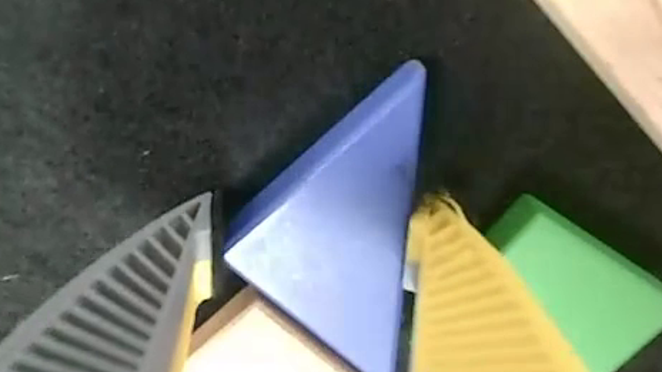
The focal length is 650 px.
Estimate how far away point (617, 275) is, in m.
0.112
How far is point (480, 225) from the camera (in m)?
0.118
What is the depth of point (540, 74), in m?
0.103
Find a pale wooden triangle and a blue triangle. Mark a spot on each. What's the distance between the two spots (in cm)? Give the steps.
Pale wooden triangle: at (251, 357), depth ≈ 11.9 cm
Blue triangle: at (318, 240), depth ≈ 11.1 cm
Difference across the image ≈ 2.6 cm
Depth difference = 11.9 − 11.1 = 0.8 cm
Straight-line distance = √(difference across the image² + depth difference²) = √(2.6² + 0.8²) = 2.7 cm
